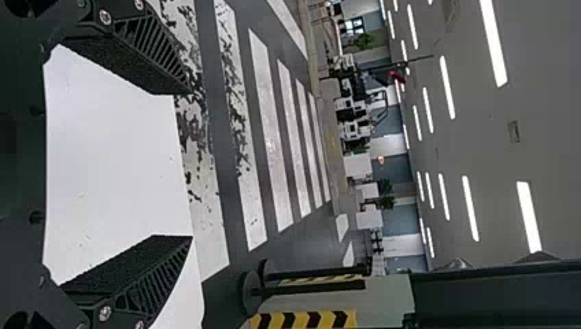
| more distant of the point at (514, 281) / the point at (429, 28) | the point at (429, 28) |
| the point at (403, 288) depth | 2.41 metres |
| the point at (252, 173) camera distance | 2.76 metres |
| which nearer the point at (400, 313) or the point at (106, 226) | the point at (106, 226) |
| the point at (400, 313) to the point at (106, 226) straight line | 2.15 metres |
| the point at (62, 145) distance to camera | 0.37 metres |
